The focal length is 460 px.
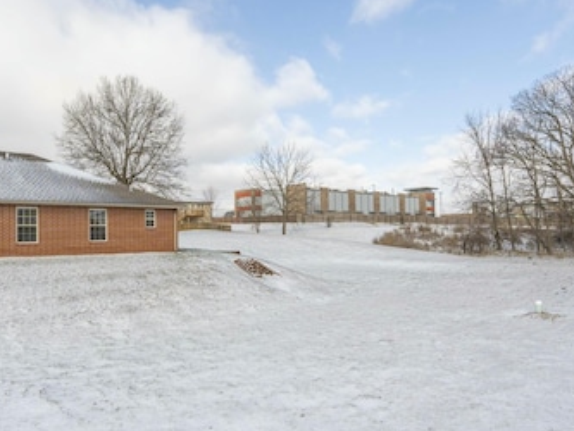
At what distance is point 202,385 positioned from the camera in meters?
7.55

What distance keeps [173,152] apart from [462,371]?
31.5m

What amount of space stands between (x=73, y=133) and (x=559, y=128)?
3247 centimetres

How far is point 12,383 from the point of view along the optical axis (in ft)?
23.4

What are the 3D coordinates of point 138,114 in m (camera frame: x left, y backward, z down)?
(12.17, -36.05, -8.11)

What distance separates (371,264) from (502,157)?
11011 millimetres

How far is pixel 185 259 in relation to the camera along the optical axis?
61.8ft

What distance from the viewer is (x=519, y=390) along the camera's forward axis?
771cm

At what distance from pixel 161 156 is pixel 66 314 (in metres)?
26.2

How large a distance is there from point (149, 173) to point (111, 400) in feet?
101

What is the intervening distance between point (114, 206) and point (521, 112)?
76.0 ft

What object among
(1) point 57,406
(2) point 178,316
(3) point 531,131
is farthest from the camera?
(3) point 531,131

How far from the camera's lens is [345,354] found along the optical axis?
9590mm

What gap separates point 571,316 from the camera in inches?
533

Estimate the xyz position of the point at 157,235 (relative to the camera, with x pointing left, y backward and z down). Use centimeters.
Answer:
(608, -2063, 93)

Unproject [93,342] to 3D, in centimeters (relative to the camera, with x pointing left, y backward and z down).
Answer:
(439, -984, 286)

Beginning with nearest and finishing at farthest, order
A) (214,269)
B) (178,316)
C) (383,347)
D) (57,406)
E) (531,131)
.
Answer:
(57,406) → (383,347) → (178,316) → (214,269) → (531,131)

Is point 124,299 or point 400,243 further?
point 400,243

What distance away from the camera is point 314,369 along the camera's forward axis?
853cm

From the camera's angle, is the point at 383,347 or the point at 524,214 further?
the point at 524,214

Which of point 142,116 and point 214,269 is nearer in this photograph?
point 214,269

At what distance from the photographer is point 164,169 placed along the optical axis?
117 ft

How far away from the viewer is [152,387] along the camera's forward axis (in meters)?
7.37
